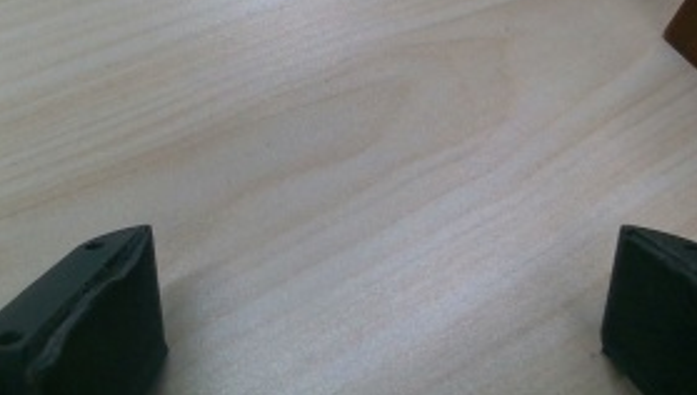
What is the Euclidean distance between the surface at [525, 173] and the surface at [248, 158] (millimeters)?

about 62 millimeters

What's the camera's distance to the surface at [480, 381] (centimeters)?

about 10.0 centimeters

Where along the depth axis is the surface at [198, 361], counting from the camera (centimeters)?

about 10.0 centimeters

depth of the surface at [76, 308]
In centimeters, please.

about 6.5 centimeters

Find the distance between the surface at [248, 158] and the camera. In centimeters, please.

about 12.3 centimeters

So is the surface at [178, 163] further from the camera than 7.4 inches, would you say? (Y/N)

N

